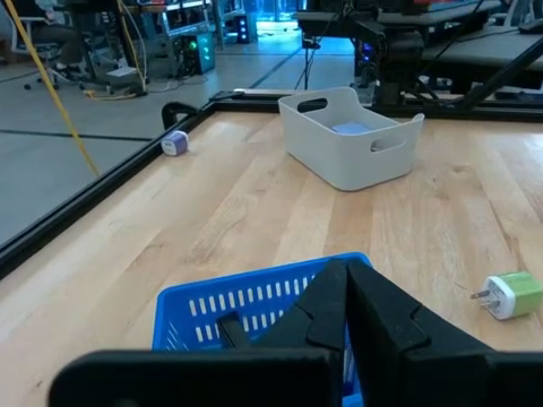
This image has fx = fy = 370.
1. What's the depth to pixel <34, 196>?
~2.35 metres
2. Compute the norm of the vector from pixel <6, 44> to pixel <256, 27>.
~3.31 metres
3. Can you tell how far pixel <162, 41> is from the camera?
~4.51 metres
4. Where along the depth axis is pixel <379, 179>, counting from the camera?
~0.48 metres
5. Who is nearer to the camera, pixel <170, 251> or pixel <1, 60>?
pixel <170, 251>
6. how far pixel <379, 179> from pixel <1, 60>
~6.27 metres
